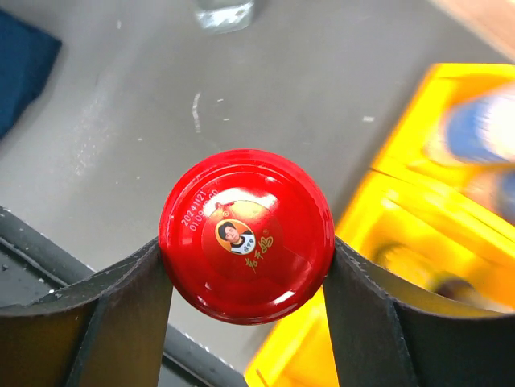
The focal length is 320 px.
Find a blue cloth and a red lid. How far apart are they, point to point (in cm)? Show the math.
Blue cloth: pixel (29, 52), depth ≈ 30.0 cm
Red lid: pixel (247, 229), depth ≈ 11.2 cm
Gap in the image plane ≈ 26.3 cm
Depth gap = 30.0 - 11.2 = 18.8 cm
Total distance = sqrt(gap in the image plane^2 + depth gap^2) = sqrt(26.3^2 + 18.8^2) = 32.3 cm
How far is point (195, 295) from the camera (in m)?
0.115
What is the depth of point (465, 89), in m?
0.287
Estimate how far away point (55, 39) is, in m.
0.311
